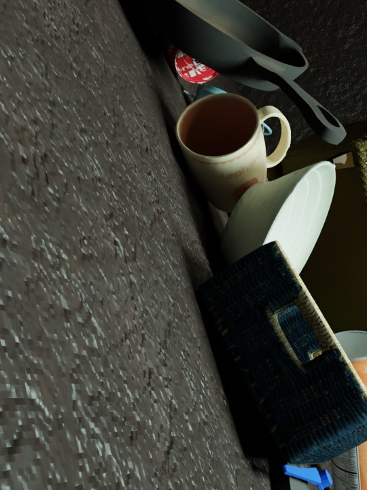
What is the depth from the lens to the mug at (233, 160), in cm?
63.1
